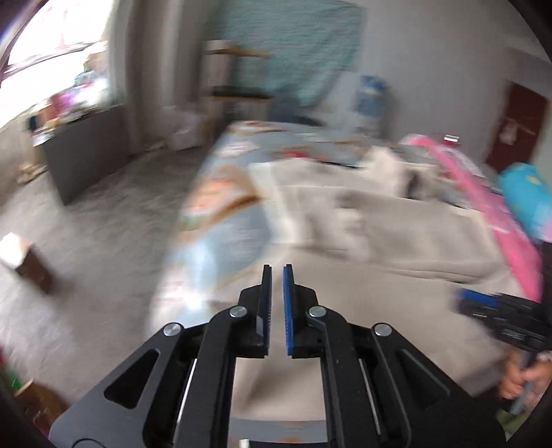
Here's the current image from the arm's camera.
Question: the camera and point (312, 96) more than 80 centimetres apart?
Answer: Yes.

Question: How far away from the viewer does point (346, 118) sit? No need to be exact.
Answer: About 183 centimetres.

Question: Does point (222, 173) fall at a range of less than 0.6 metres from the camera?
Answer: Yes.

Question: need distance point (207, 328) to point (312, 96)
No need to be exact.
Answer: About 205 centimetres.

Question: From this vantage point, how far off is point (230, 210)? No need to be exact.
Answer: About 25 centimetres.

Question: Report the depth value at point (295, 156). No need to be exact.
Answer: About 39 centimetres.

